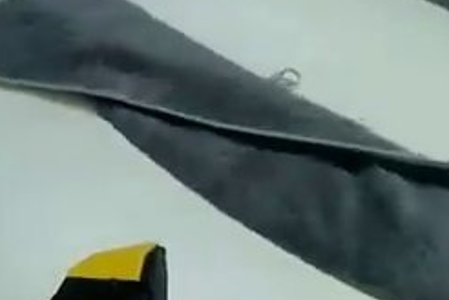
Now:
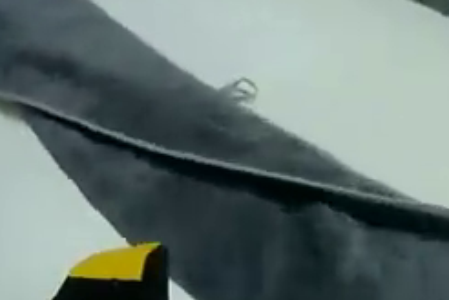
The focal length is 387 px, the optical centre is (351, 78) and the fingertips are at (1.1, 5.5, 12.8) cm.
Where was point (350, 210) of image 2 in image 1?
[400, 171]
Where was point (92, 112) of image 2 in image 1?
[165, 100]
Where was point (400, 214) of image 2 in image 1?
[442, 173]
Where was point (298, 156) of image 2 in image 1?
[349, 129]
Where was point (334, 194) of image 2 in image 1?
[385, 158]
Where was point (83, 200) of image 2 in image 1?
[169, 177]
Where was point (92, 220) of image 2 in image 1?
[175, 194]
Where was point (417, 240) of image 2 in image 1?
out of view
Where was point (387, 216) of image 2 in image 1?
[431, 175]
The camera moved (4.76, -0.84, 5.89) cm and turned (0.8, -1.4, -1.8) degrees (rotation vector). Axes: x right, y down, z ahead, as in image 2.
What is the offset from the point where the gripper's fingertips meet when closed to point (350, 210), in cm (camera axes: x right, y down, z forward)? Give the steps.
Same point in image 1: (400, 171)
Lens distortion: small
Corrected for the turn = (400, 171) rotated by (-0.8, 1.4, 1.8) degrees = (407, 179)
Shift in x = 407 - 350 = 57 px
Pixels from centre = 407 - 351 = 56 px
Depth = (focal length × move right - pixels from centre × move ahead) / shift = (387 × 4.76 - 56 × 5.89) / 57 = (1842.12 - 329.84) / 57 = 1512.28 / 57 = 26.5 cm
Right of the camera ≈ 0.0 cm
Down from the camera ≈ 9.4 cm
Offset = (right, down, depth) - fingertips = (0.0, 9.4, 26.5) - (1.1, 5.5, 12.8) = (-1.1, 3.9, 13.7) cm
Between the fingers? no
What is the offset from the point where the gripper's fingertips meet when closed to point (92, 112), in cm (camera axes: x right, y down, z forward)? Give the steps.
Same point in image 1: (165, 100)
Lens distortion: too large to triangulate
Depth ≈ 26.0 cm
Right of the camera ≈ -20.9 cm
Down from the camera ≈ 2.7 cm
Offset = (right, down, depth) - fingertips = (-20.9, 2.7, 26.0) - (1.1, 5.5, 12.8) = (-22.0, -2.8, 13.2) cm
Between the fingers? no
